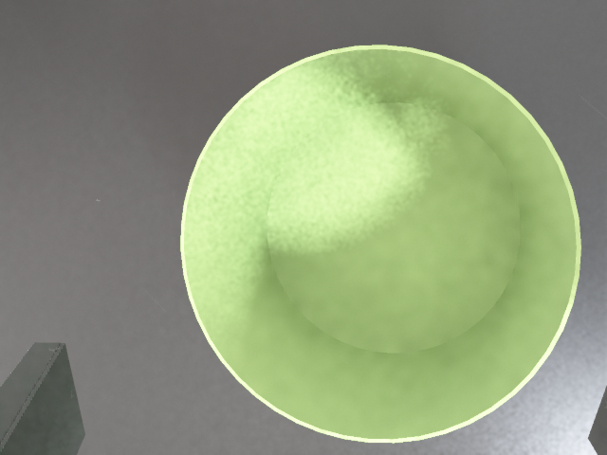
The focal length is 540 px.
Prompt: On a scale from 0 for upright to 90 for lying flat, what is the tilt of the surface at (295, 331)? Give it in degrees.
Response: Approximately 5°

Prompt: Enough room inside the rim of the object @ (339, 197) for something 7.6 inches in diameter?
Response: No

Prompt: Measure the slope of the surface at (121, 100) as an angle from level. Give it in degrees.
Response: Approximately 0°

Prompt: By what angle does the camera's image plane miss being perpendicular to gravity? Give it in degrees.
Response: Approximately 15°

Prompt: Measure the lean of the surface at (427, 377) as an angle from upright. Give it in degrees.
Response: Approximately 5°

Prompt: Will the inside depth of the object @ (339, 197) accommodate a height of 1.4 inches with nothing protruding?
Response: Yes

